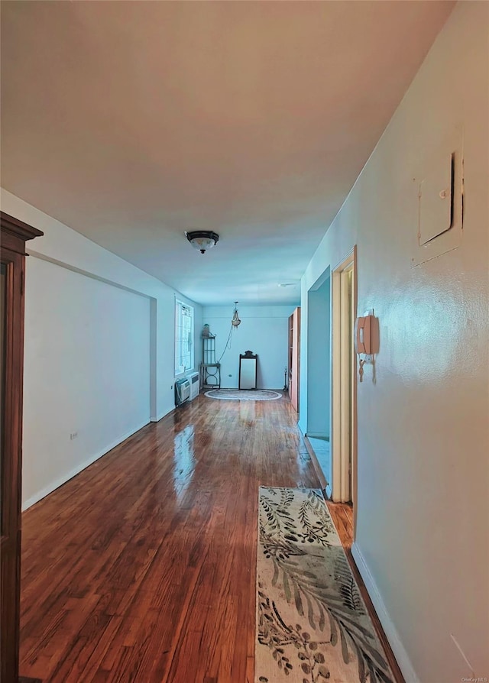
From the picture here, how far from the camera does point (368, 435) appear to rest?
6.05 feet

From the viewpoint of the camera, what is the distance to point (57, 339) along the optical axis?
306cm

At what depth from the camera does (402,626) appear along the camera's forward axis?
4.38ft

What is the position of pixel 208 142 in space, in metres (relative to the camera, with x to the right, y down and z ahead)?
(-0.19, -1.02, 1.65)

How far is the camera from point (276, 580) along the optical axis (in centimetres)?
188

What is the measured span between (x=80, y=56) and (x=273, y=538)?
2.80 m

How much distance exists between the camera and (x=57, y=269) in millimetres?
3041

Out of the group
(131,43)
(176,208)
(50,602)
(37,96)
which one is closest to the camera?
(131,43)

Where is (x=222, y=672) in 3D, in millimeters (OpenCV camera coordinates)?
(-91, 1391, 1350)

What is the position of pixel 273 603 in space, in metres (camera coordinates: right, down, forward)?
(0.15, 1.39, 1.70)

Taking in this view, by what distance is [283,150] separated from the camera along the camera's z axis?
1.72 meters

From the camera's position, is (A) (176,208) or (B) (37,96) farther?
(A) (176,208)

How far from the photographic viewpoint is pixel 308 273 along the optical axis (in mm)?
4500

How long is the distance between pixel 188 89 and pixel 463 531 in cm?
182

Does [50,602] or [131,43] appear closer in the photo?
[131,43]

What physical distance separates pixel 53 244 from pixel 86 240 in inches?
21.0

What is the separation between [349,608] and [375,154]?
2.37 metres

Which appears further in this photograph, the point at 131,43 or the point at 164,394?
the point at 164,394

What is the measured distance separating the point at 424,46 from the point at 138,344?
15.3 ft

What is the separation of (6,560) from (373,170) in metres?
2.41

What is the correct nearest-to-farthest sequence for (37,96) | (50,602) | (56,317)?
(37,96) → (50,602) → (56,317)

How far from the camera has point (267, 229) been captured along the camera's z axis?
2982 mm

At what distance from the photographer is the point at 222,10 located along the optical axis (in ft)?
3.22
